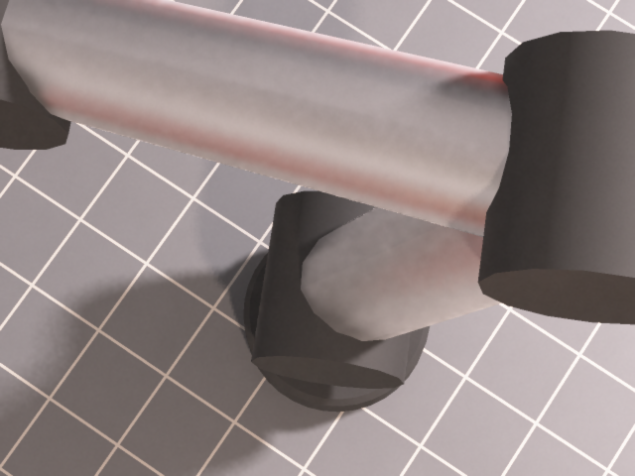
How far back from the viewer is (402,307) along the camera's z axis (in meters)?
0.80

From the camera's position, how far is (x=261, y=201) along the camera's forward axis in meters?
1.05

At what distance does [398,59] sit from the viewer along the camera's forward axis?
681mm

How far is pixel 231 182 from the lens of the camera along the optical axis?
105.4cm

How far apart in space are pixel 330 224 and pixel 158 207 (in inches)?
7.48

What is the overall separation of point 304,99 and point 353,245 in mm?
158

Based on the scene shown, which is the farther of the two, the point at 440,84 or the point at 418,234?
the point at 418,234

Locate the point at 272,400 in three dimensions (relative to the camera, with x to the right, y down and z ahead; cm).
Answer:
(-3.0, 10.8, 101.8)

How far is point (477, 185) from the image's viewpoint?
642 mm

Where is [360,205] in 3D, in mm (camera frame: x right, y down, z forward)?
(26, -19, 904)

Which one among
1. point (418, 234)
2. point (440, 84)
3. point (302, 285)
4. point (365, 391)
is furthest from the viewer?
point (365, 391)

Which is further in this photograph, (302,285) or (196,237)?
(196,237)

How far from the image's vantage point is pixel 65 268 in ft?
3.41

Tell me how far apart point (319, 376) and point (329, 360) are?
0.207 feet

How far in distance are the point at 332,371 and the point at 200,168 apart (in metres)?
0.21

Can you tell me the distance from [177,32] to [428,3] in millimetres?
397

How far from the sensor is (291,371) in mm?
939

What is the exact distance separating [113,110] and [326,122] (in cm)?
12.4

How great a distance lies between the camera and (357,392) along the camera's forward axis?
0.98m

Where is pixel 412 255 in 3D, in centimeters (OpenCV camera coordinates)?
(4.7, 0.9, 75.2)

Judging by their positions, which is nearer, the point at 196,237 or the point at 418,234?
the point at 418,234

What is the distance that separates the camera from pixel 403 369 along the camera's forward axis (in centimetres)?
91.7

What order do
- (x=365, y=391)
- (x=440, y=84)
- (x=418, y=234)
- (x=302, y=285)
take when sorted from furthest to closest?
(x=365, y=391) → (x=302, y=285) → (x=418, y=234) → (x=440, y=84)
